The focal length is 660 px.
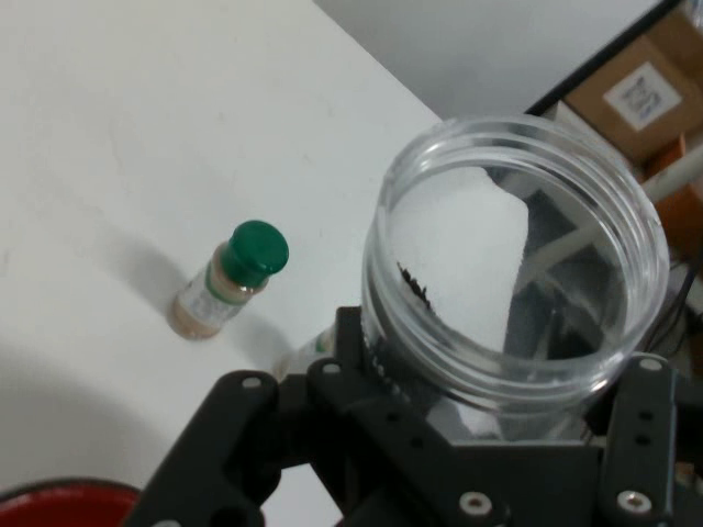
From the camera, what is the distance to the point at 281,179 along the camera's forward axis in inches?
22.91

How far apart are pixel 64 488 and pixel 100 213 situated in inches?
8.24

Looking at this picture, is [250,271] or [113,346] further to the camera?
[113,346]

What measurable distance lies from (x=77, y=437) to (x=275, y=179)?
10.86 inches

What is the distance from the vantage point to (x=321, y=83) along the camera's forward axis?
686 mm

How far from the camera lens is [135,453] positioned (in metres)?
0.396

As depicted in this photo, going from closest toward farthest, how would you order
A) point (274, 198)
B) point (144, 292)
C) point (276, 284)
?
1. point (144, 292)
2. point (276, 284)
3. point (274, 198)

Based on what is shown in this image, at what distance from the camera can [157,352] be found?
0.434 metres

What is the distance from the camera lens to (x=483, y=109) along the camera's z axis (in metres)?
1.195

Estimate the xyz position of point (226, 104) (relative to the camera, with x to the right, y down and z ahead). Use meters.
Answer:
(-0.111, -0.139, 0.587)

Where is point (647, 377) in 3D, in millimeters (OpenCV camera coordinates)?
(62, 24, 140)

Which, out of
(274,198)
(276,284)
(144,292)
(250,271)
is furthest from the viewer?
(274,198)

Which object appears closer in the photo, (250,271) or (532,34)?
(250,271)

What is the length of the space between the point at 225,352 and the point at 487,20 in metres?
0.829

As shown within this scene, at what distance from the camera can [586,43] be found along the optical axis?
1.069 metres

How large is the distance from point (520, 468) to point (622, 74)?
1.237 m

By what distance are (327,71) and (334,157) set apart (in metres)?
0.119

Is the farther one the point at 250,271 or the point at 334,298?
the point at 334,298

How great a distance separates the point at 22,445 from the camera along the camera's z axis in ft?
1.191

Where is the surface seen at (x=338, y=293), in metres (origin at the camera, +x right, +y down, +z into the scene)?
(-0.011, 0.026, 0.555)

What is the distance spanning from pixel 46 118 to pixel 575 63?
88.1cm

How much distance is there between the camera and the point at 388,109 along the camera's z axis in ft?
2.422

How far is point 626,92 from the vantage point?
1.222 meters
